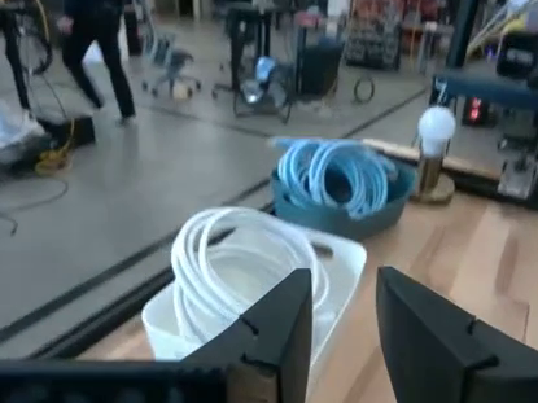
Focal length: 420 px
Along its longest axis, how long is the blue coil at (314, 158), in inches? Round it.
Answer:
That's around 6in.
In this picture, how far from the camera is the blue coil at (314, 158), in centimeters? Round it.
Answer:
The blue coil at (314, 158) sits about 55cm away.
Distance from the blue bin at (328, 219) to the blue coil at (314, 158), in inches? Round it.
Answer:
Roughly 3in in a straight line.
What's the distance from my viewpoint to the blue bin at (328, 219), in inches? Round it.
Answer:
Looks like 21in.
